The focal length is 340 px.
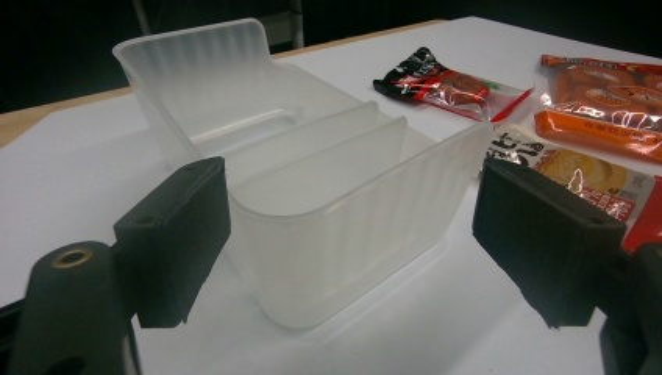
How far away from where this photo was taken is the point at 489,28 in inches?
23.75

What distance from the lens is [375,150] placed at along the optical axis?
218mm

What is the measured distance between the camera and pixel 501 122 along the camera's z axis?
329 millimetres

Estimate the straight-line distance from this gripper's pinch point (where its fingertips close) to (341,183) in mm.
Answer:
111

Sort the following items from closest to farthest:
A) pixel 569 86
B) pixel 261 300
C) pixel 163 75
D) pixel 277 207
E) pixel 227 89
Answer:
1. pixel 261 300
2. pixel 277 207
3. pixel 163 75
4. pixel 227 89
5. pixel 569 86

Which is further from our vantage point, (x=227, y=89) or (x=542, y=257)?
(x=227, y=89)

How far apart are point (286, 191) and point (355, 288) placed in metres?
0.066

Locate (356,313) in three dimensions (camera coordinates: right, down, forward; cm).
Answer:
(1.4, 6.7, 18.0)

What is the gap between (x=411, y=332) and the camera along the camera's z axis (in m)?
0.172

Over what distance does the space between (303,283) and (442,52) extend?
0.474 m

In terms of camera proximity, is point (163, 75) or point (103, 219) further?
point (163, 75)

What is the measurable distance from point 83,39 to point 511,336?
7.038ft

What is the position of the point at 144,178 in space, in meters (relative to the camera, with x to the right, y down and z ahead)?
(-0.151, -0.007, 0.272)

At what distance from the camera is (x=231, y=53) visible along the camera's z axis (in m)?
0.293

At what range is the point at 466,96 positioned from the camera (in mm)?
343

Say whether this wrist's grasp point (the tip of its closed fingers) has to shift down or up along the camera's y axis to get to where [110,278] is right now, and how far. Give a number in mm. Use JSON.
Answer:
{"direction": "down", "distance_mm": 20}

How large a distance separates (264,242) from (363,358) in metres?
0.088

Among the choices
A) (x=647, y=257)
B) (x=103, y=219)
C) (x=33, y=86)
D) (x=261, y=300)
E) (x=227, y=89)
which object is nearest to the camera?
(x=647, y=257)

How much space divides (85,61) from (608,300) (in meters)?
2.201

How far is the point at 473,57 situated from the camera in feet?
1.601

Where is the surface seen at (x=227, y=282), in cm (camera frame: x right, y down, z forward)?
(-6.0, 5.4, 19.5)

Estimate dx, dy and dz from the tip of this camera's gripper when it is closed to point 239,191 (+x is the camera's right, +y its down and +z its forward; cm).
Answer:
(-5.2, 0.7, 6.9)

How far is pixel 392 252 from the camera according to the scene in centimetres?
17.5

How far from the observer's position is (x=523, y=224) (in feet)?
0.284

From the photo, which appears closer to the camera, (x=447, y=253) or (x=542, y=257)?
(x=542, y=257)

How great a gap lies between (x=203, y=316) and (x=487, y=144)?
0.562 feet

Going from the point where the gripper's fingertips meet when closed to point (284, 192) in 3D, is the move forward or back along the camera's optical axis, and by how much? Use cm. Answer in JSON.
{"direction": "forward", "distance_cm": 8.8}
